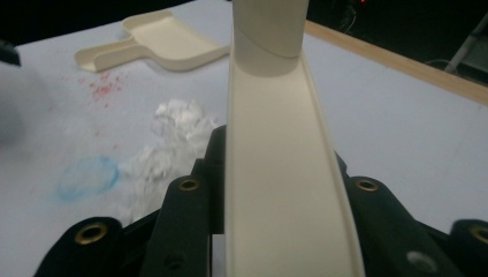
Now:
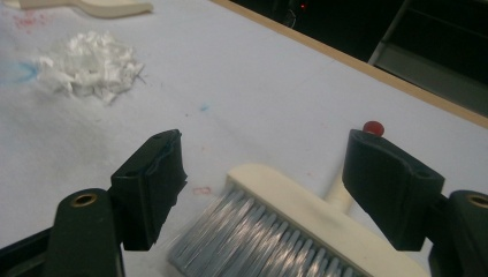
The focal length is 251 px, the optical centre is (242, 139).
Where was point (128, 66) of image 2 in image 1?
hidden
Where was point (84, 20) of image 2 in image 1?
[160, 77]
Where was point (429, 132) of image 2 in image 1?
out of view
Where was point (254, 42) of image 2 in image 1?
[362, 86]
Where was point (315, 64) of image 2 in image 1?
[456, 116]
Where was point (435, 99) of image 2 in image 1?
out of view
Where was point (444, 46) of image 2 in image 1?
out of view
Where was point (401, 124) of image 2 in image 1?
out of view
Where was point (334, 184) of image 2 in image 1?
out of view
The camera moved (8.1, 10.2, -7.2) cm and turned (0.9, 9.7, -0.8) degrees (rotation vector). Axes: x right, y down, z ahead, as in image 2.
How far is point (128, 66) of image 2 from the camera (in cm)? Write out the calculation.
Match in image 1: hidden, so can't triangulate
Estimated depth ~ 30.2 cm
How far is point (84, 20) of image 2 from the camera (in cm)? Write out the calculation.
Match in image 1: (160, 77)
Lens distortion: small
Corrected for the turn = (160, 77) rotated by (-0.9, -9.7, 0.8) degrees = (111, 75)
Shift in y = 75 - 20 = 55 px
Pixels from centre = 75 - 139 = -64 px
Depth = (focal length * move down - pixels from centre * move ahead) / shift = (251 * 10.2 - (-64) * (-7.2)) / 55 = (2560.2 - 460.8) / 55 = 2099.4 / 55 = 38.2 cm
